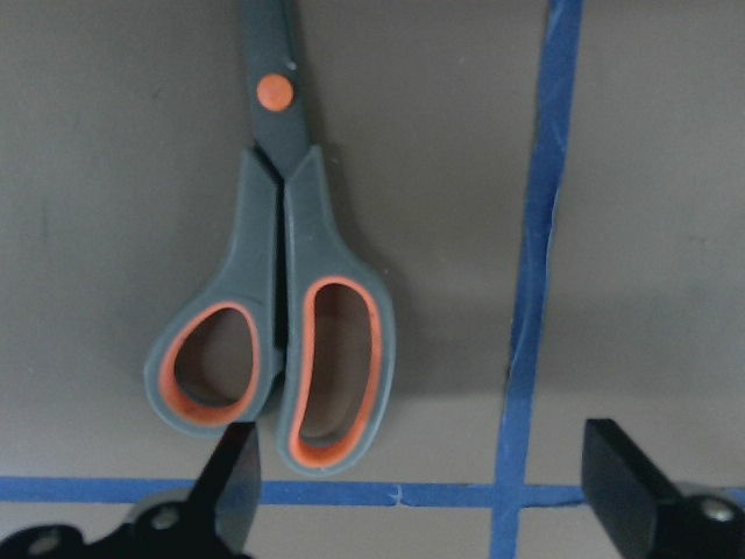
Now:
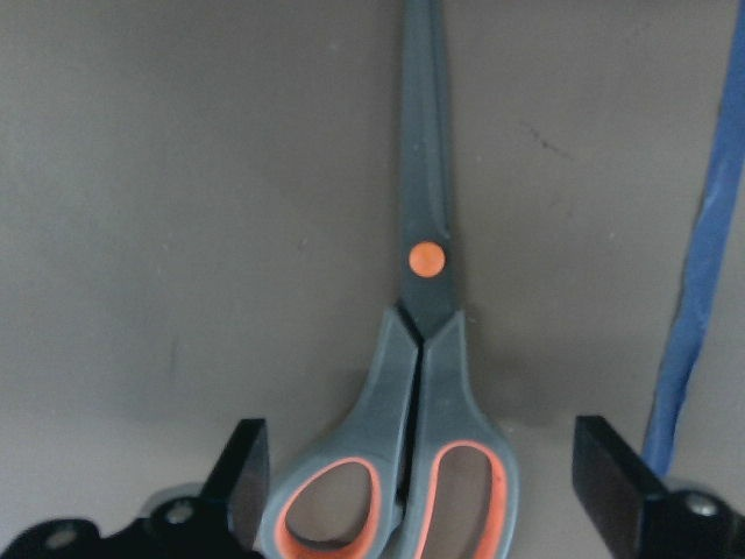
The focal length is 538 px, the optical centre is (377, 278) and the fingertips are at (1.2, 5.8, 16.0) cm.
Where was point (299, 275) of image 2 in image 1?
[157, 124]
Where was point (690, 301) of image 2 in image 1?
[548, 124]
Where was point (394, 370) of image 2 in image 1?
[256, 211]
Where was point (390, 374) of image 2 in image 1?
[253, 215]
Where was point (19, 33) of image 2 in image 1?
out of view
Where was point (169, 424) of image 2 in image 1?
[50, 290]
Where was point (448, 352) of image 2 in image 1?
[307, 186]
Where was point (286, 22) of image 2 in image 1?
out of view
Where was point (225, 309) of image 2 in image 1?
[89, 166]
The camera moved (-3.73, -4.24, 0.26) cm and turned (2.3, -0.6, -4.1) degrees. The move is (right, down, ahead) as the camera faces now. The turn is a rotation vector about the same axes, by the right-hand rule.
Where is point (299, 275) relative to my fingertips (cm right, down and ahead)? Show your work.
Match in image 1: (157, 124)
Lens distortion: small
Without the rotation = (157, 124) rotated by (-2.3, 0.6, 4.1) degrees = (177, 133)
Shift in y = 133 - 275 = -142 px
Pixels from centre = 133 - 278 = -145 px
Depth = (focal length * move down - pixels from centre * move ahead) / shift = (538 * (-4.24) - (-145) * 0.26) / (-142) = (-2281.12 - (-37.7)) / (-142) = -2243.42 / (-142) = 15.8 cm
Right of the camera = (x - centre x) * depth / focal length = (299 - 377) * 15.8 / 538 = -2.3 cm
Down from the camera = (y - centre y) * depth / focal length = (275 - 278) * 15.8 / 538 = -0.1 cm
Offset = (right, down, depth) - fingertips = (-2.3, -0.1, 15.8) - (1.2, 5.8, 16.0) = (-3.5, -5.9, -0.2) cm
Between the fingers? no
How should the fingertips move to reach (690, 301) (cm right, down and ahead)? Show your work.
Match in image 1: (548, 124)
Lens distortion: small
Without the rotation = (548, 124) rotated by (-2.3, 0.6, 4.1) degrees = (562, 159)
Shift in y = 159 - 301 = -142 px
Pixels from centre = 159 - 278 = -119 px
Depth = (focal length * move down - pixels from centre * move ahead) / shift = (538 * (-4.24) - (-119) * 0.26) / (-142) = (-2281.12 - (-30.94)) / (-142) = -2250.18 / (-142) = 15.8 cm
Right of the camera = (x - centre x) * depth / focal length = (690 - 377) * 15.8 / 538 = 9.2 cm
Down from the camera = (y - centre y) * depth / focal length = (301 - 278) * 15.8 / 538 = 0.7 cm
Offset = (right, down, depth) - fingertips = (9.2, 0.7, 15.8) - (1.2, 5.8, 16.0) = (8.0, -5.1, -0.2) cm
Between the fingers? no
